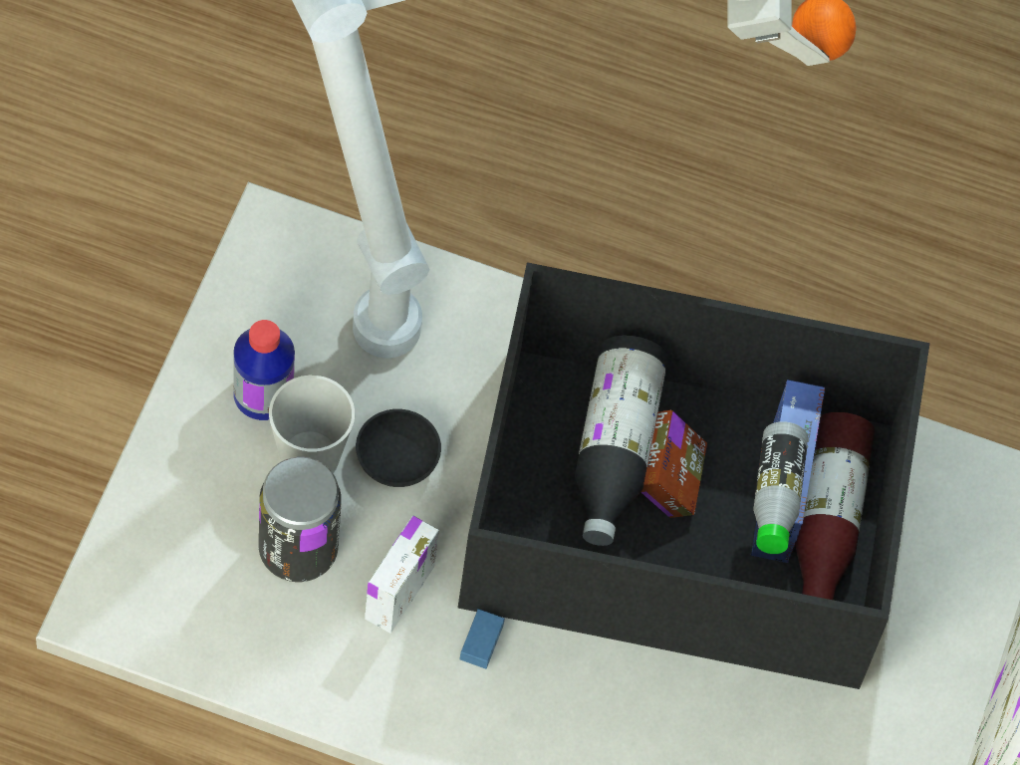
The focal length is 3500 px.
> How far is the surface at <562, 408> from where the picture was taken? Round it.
3.5 m
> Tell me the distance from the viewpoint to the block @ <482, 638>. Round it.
3.4 m
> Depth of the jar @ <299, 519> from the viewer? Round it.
3.3 m
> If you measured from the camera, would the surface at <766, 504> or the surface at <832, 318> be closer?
The surface at <766, 504>
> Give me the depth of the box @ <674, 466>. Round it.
3.4 m
